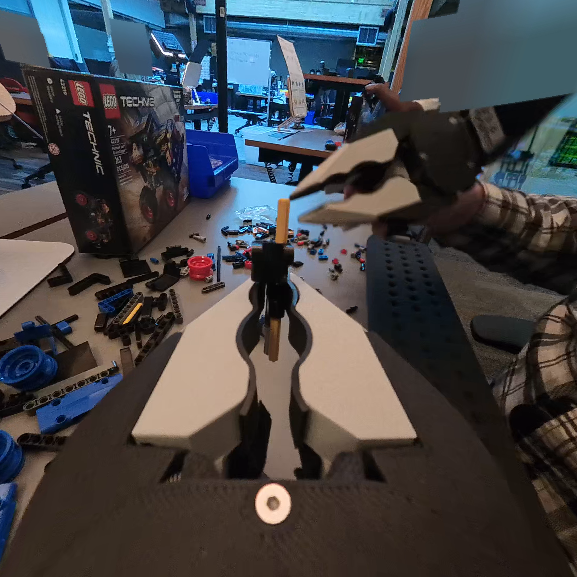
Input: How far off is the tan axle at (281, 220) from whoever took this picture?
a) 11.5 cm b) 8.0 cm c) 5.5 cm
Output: a) 11.5 cm
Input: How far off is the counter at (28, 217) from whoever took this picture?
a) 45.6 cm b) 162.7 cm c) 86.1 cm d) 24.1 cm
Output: a) 45.6 cm
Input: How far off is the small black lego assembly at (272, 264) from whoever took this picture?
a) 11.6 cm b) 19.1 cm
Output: a) 11.6 cm
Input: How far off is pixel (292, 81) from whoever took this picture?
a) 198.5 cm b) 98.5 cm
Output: a) 198.5 cm
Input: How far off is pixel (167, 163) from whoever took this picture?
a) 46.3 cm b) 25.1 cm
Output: a) 46.3 cm
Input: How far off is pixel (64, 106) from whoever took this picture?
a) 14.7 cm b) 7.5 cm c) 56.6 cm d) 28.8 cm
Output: d) 28.8 cm
